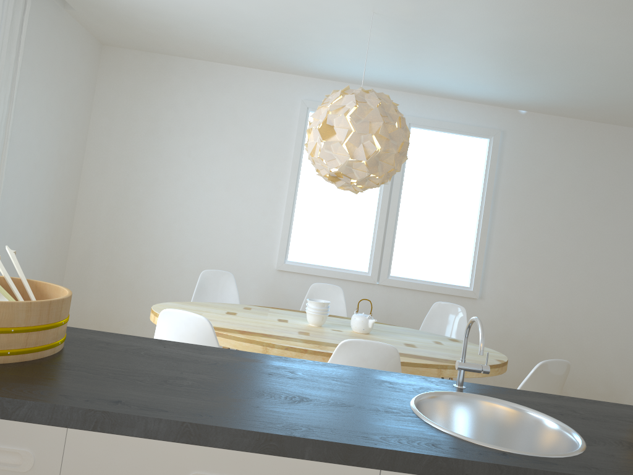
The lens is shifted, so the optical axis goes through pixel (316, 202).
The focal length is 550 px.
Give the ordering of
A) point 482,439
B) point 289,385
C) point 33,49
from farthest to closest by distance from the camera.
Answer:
1. point 33,49
2. point 482,439
3. point 289,385

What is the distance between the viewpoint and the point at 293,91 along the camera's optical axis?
508 cm

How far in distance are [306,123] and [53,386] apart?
411cm

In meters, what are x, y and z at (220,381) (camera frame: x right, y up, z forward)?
(-0.23, -0.43, 1.31)

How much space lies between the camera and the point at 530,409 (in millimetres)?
1455

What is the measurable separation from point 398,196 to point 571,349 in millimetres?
2159

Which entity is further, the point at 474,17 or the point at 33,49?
the point at 33,49

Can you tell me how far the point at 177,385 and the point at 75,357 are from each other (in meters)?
0.29

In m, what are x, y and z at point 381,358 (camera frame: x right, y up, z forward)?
(0.28, -0.66, 2.34)

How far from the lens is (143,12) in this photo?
13.1ft

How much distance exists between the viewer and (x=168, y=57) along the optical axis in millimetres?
5052

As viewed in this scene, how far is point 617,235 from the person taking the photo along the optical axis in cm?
515

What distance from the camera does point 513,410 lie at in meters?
1.48

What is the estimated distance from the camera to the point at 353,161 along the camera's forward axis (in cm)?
308

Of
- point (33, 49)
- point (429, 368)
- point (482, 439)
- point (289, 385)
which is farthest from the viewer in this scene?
point (33, 49)

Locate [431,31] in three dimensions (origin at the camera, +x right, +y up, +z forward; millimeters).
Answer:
(743, 1112, 3543)

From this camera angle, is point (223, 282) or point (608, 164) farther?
point (608, 164)

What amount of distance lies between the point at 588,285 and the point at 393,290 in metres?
1.84

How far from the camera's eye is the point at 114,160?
5.00m

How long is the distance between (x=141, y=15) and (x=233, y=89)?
118 cm

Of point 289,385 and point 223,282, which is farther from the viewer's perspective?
point 223,282

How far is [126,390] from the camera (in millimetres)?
1159

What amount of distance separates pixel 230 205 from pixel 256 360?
3.55m
